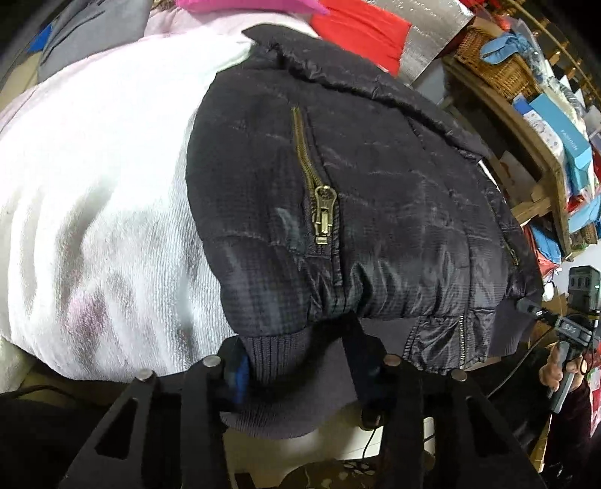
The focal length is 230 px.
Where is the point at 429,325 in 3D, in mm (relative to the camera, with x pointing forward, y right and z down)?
(160, 104, 54)

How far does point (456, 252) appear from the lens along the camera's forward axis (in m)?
0.164

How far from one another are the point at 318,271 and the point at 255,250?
0.034m

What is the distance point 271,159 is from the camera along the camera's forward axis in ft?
0.439

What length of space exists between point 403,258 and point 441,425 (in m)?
0.106

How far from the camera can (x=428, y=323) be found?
0.159m

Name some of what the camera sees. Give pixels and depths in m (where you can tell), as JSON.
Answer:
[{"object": "white fleece blanket", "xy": [94, 169]}, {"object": "black quilted jacket", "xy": [375, 196], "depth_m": 0.154}, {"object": "wicker basket", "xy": [508, 76]}]

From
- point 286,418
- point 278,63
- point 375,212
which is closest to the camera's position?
point 286,418

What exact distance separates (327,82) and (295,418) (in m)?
0.333

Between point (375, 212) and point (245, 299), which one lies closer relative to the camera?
point (245, 299)

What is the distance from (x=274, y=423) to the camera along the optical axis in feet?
0.331

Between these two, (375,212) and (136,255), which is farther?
(375,212)

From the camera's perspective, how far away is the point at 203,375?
70 millimetres

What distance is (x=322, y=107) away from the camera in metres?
0.195

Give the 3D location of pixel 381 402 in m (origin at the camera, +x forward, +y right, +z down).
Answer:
(0.061, 0.026, 0.047)

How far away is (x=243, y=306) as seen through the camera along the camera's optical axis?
0.091m

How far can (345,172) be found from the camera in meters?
0.152

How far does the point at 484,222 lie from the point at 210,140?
0.321m
